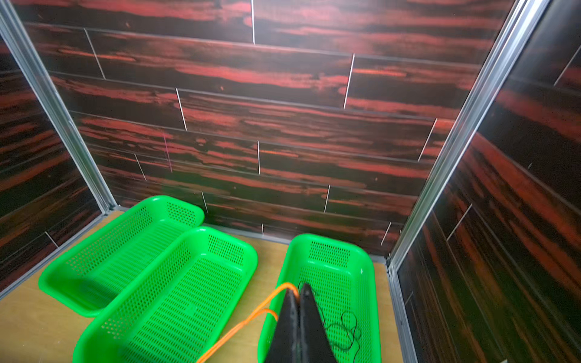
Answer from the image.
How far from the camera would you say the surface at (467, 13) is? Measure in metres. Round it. 0.38 m
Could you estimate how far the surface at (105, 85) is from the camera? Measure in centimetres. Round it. 61 cm
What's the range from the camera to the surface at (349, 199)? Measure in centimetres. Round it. 65 cm
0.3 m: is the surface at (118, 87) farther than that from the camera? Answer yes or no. yes
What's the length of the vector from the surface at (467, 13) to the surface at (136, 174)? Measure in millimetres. 1051 mm
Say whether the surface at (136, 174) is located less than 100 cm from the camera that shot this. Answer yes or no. yes
